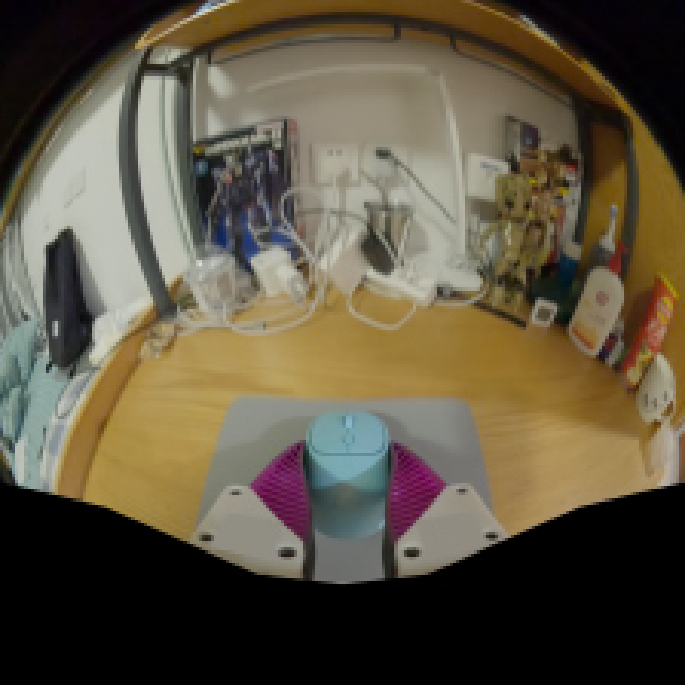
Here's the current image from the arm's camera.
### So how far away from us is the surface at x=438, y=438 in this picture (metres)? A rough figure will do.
0.24 meters.

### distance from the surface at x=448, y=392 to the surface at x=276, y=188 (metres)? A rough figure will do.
Roughly 0.41 meters in a straight line.

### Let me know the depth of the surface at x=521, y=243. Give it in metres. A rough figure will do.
0.38 meters or so.

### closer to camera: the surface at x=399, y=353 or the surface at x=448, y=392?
The surface at x=448, y=392 is closer to the camera.

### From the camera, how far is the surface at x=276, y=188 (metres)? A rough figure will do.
Roughly 0.39 meters.

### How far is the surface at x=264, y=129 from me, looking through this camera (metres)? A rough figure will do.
Estimated at 0.32 meters.

